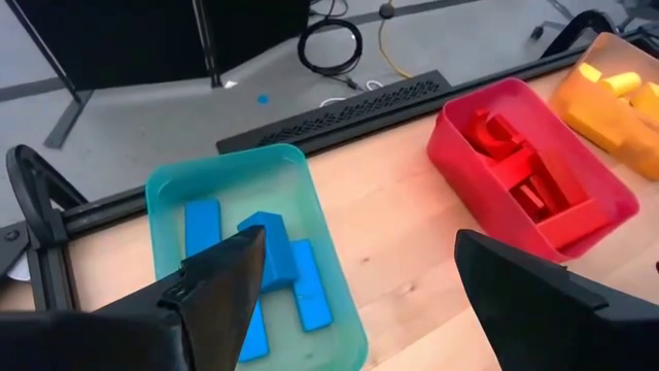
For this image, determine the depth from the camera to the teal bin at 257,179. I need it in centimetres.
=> I'd estimate 32.4 cm.
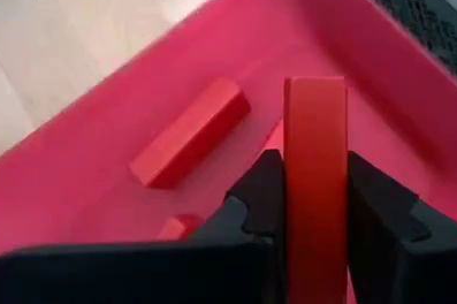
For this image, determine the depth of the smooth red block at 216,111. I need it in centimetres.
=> I'd estimate 16.6 cm.
